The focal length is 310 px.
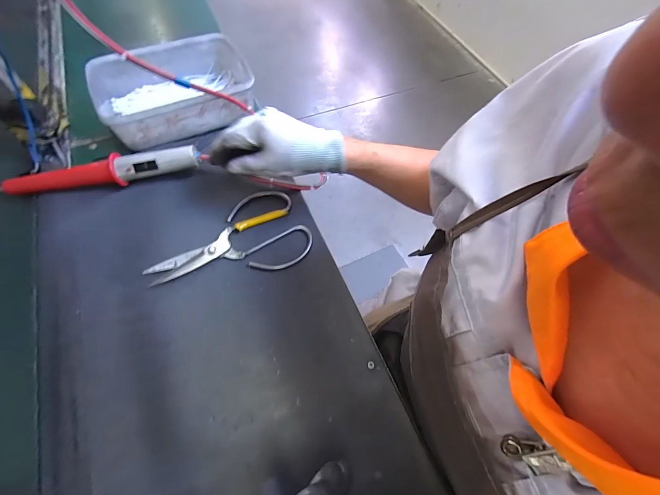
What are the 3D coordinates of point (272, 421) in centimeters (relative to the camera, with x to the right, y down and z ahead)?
(-5.8, 17.6, 31.5)

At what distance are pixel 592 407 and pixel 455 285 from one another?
92mm

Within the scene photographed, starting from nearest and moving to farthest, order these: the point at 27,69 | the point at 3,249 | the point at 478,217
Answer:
1. the point at 478,217
2. the point at 3,249
3. the point at 27,69

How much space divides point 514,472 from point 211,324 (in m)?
0.31

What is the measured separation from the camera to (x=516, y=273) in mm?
187

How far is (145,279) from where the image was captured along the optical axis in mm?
378

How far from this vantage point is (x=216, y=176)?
463 millimetres

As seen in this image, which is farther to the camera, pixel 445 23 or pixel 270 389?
pixel 445 23

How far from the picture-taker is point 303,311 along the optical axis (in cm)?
37.5

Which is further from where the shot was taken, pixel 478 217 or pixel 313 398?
pixel 313 398

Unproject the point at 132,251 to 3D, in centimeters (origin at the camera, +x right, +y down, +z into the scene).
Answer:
(-25.8, 0.6, 40.5)

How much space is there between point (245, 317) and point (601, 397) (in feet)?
1.04

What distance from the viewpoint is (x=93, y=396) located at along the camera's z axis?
32.0cm

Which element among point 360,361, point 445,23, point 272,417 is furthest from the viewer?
point 445,23

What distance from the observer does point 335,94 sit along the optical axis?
1.76 metres

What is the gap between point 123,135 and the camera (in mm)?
449

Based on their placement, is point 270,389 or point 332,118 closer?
point 270,389

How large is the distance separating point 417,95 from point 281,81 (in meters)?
0.79

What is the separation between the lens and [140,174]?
1.417 feet

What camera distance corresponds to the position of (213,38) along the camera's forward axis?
20.86 inches

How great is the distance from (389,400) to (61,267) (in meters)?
0.43

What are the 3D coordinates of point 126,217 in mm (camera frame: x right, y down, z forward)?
(-282, -42, 428)

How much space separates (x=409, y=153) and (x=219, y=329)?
31.7 cm
